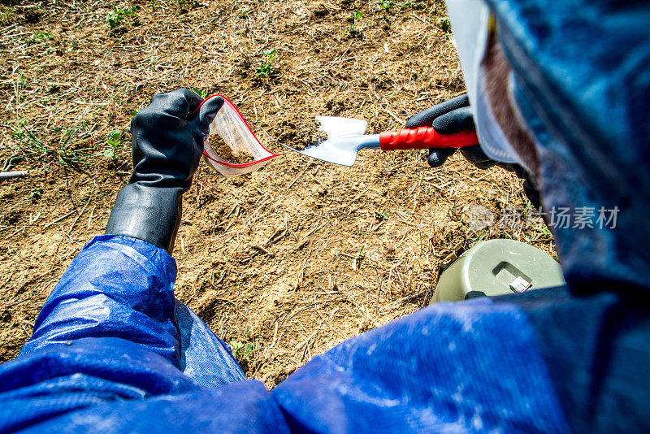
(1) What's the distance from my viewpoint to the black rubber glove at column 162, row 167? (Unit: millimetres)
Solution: Roughly 498 mm.
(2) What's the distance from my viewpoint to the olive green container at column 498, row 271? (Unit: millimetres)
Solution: Roughly 501 mm.
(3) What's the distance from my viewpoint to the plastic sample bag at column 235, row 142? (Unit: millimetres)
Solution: Roughly 616 mm.
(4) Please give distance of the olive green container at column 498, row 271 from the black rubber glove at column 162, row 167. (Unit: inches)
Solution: My estimate is 17.6 in.
